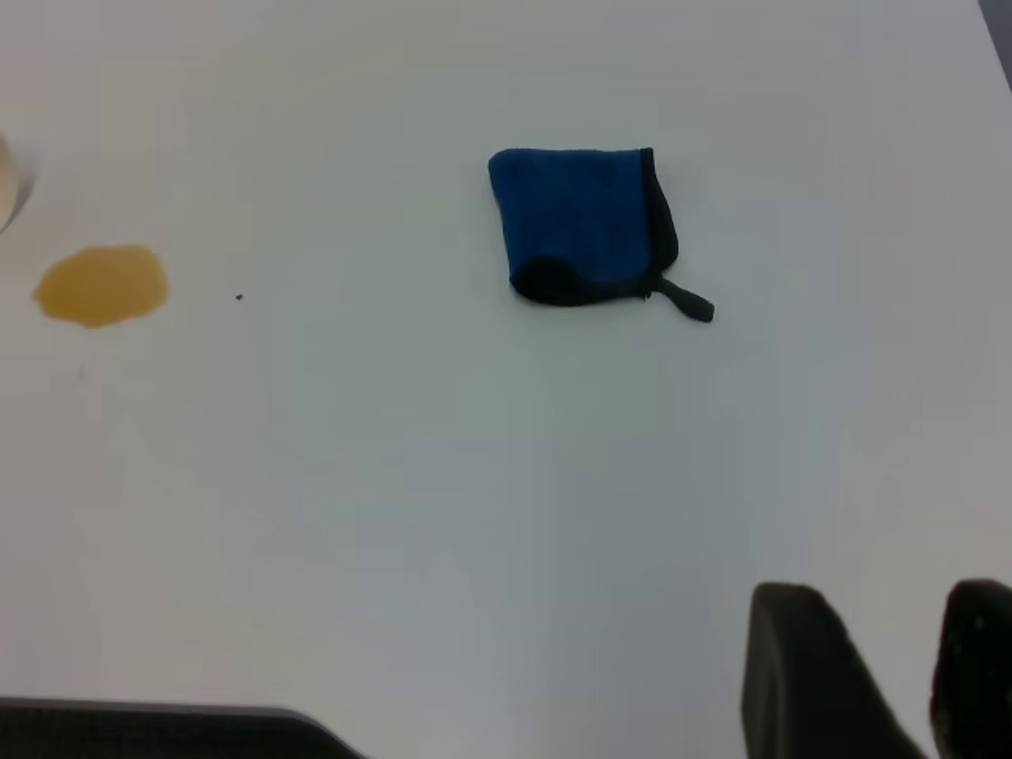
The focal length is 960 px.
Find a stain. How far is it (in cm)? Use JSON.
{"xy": [106, 285], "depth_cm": 59.7}
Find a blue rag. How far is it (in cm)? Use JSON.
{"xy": [589, 228], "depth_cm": 60.3}
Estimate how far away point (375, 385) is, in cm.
56.0
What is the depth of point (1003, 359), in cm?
57.1
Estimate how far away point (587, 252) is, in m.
0.59
